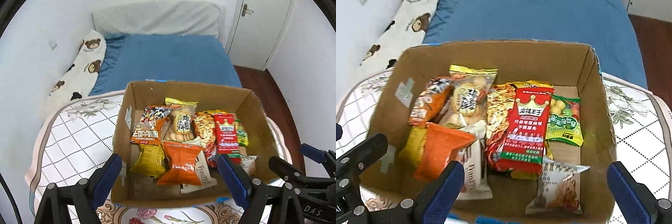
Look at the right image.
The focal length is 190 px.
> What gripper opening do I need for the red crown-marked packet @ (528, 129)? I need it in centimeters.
6.0 centimeters
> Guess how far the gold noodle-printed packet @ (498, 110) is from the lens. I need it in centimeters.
32.9 centimeters or so.
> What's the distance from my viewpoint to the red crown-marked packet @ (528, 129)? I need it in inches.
The red crown-marked packet @ (528, 129) sits about 11.9 inches away.
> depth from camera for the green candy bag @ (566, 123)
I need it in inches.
The green candy bag @ (566, 123) sits about 12.6 inches away.
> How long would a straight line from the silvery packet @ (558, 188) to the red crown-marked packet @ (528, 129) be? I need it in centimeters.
They're about 10.2 centimeters apart.
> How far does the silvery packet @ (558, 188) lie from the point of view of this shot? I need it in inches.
I'd estimate 10.3 inches.
